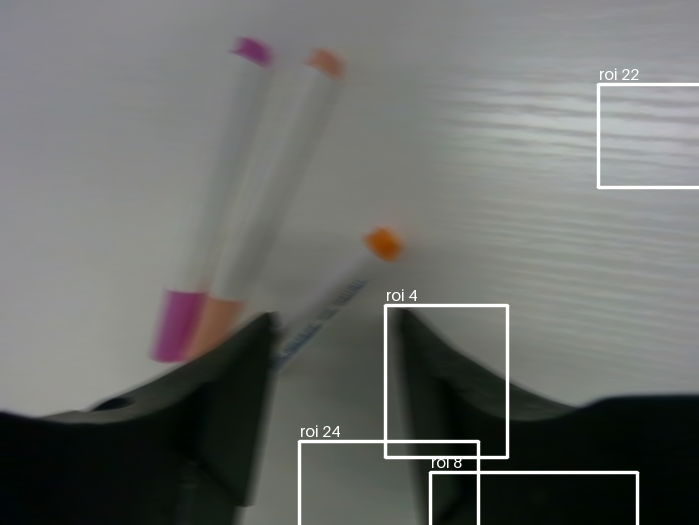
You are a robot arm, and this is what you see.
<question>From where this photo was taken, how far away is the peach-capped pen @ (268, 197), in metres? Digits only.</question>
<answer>0.146</answer>
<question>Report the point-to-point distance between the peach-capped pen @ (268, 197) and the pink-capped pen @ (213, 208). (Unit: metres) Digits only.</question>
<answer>0.022</answer>
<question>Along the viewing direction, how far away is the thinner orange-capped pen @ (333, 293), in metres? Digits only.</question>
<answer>0.148</answer>
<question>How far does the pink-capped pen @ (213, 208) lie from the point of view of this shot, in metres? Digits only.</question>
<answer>0.152</answer>
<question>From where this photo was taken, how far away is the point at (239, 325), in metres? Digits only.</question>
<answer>0.162</answer>
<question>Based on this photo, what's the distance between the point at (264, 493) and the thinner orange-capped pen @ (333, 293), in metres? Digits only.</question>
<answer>0.087</answer>
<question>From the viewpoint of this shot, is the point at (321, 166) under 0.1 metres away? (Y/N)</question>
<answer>N.</answer>
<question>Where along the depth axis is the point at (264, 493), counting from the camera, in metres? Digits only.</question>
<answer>0.168</answer>
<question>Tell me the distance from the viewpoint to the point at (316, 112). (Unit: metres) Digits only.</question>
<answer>0.142</answer>
